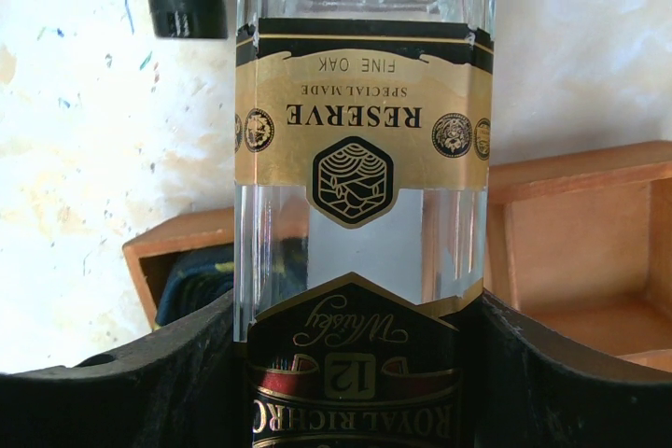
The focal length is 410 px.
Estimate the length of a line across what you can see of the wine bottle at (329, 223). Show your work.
Physical size ≈ 6.0 cm
Opposite edges: (236, 223), (485, 224)
Size in pixels = √((485 - 236)² + (224 - 223)²) = 249 px
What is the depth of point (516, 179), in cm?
17.2
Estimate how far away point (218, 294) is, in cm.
17.2
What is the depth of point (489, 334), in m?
0.10
